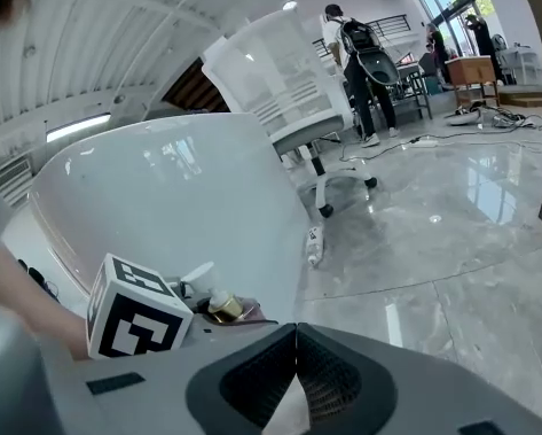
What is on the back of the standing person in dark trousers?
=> a backpack
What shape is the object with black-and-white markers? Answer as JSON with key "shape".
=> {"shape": "cube"}
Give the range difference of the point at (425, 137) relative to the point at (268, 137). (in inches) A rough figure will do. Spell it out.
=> Thirteen inches
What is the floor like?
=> The floor is shiny, light grey tile.
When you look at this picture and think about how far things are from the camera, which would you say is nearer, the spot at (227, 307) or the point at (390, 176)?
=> The spot at (227, 307)
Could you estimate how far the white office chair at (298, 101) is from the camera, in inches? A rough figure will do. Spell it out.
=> Twenty-seven inches
